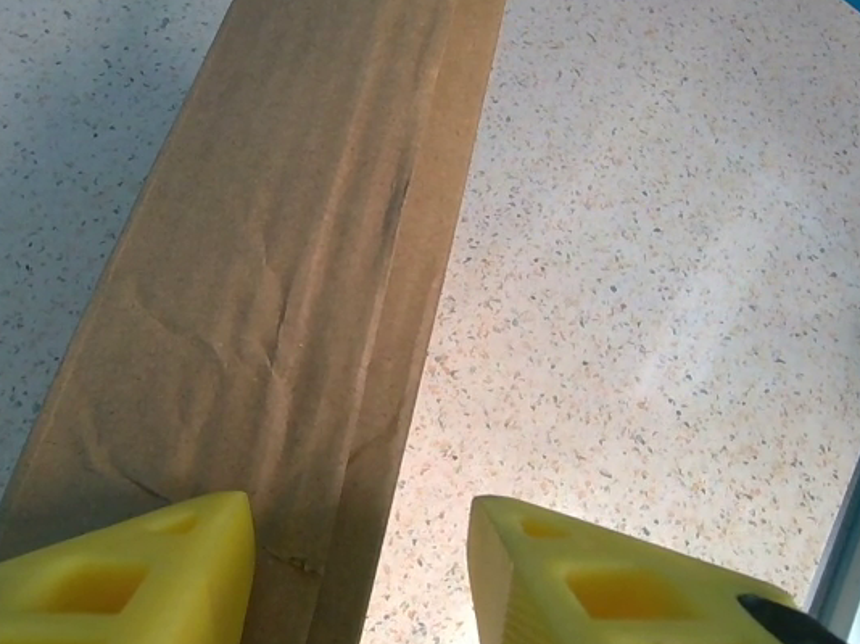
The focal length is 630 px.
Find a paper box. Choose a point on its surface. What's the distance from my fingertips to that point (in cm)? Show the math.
Where the fingertips would meet: pixel (357, 527), depth: about 9.3 cm
Paper box: pixel (316, 202), depth: about 11.7 cm
Forward = object depth - fingertip depth = 11.7 - 9.3 = 2.4 cm
Right of the fingertips: about -0.7 cm
Down from the fingertips: about -5.2 cm
Distance = sqrt(forward^2 + right^2 + down^2) = sqrt(2.4^2 + (-0.7)^2 + (-5.2)^2) = 5.8 cm
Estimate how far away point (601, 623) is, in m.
0.059
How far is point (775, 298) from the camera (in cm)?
34.4
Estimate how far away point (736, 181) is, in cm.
36.9
